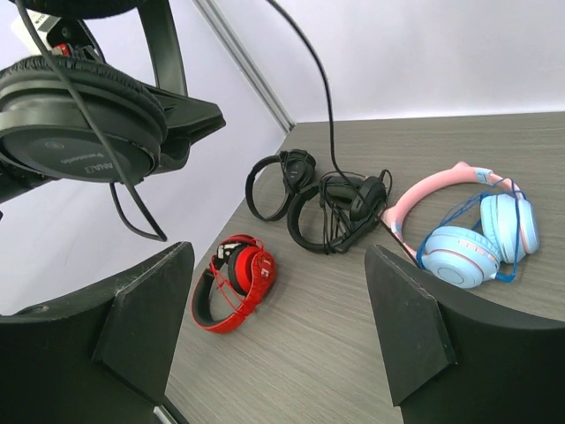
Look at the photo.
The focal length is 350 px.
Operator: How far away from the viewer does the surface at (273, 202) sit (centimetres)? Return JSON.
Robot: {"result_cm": 79.9}
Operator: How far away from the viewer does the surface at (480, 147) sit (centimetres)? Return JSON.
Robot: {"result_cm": 58.8}
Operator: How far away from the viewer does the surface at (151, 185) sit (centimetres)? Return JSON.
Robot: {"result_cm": 76.8}
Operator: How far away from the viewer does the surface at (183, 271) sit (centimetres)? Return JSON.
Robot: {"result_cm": 13.7}
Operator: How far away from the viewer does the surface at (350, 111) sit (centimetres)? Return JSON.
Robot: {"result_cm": 83.2}
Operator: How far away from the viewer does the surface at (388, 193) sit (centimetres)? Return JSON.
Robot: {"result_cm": 62.8}
